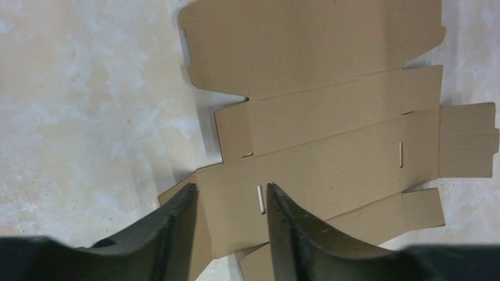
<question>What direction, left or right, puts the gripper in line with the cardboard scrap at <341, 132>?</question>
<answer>My answer: right.</answer>
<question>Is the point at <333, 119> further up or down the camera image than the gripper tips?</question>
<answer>The point at <333, 119> is further up in the camera image.</answer>
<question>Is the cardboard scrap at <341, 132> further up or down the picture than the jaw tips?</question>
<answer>In the picture, the cardboard scrap at <341, 132> appears further up.</answer>
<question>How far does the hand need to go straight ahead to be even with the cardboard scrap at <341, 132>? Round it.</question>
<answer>Around 5in to go.</answer>
